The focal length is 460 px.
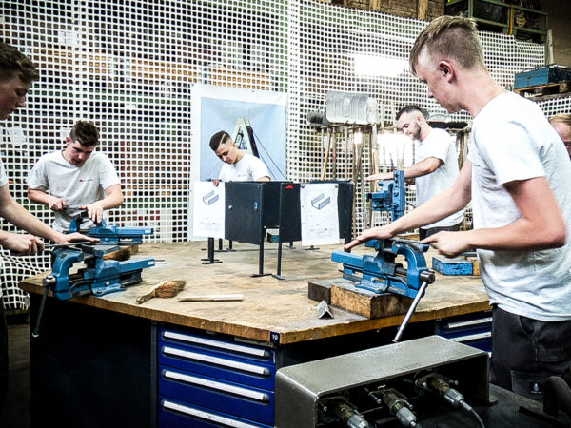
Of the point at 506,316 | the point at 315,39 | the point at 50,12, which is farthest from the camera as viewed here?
the point at 315,39

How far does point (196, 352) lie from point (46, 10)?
4.05m

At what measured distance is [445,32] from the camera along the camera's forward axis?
1428mm

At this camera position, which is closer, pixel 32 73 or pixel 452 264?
pixel 32 73

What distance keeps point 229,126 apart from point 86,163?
1994mm

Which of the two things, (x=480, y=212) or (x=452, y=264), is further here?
(x=452, y=264)

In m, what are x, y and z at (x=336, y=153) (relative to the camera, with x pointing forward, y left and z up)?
(5.79, -0.65, 0.77)

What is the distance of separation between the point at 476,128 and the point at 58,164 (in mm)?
3073

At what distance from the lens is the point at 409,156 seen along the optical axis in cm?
612

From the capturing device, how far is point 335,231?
287 cm

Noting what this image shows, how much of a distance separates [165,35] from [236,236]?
2.92 m

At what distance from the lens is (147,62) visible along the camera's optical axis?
15.8 ft

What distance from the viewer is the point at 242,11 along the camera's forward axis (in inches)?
205

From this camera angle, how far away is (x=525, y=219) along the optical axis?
4.01 feet

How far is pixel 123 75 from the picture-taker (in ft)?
15.6

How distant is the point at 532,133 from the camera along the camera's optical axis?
125 cm

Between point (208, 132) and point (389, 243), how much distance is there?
360cm

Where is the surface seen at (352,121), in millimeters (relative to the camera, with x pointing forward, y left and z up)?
(5318, -783, 1083)

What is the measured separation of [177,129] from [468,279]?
136 inches

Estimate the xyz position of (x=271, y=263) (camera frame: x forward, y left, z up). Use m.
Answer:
(3.19, 0.10, -0.35)

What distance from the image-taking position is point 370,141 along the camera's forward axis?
222 inches

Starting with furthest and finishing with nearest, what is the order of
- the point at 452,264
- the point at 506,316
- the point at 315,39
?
the point at 315,39
the point at 452,264
the point at 506,316

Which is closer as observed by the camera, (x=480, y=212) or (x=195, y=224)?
(x=480, y=212)
